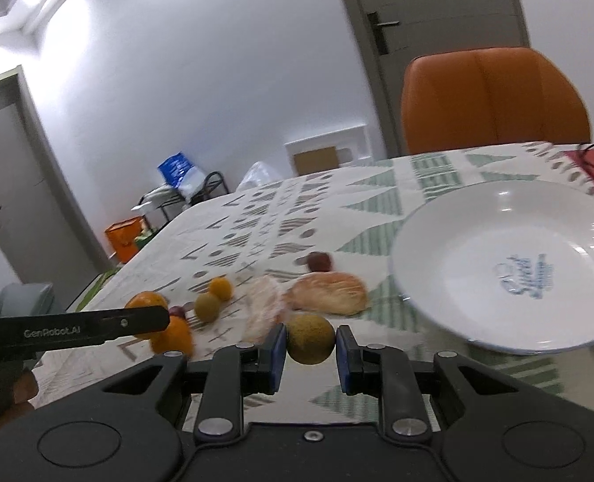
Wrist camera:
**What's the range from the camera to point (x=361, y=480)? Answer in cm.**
Approx. 4 centimeters

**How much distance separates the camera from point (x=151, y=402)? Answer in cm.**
Approx. 6 centimeters

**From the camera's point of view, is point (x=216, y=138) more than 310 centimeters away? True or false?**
False

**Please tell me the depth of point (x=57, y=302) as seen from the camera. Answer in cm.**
Approx. 132 centimeters

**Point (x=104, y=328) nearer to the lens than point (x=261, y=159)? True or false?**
True

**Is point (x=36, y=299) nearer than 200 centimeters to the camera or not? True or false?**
True

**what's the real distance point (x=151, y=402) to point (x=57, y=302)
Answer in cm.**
Approx. 174 centimeters

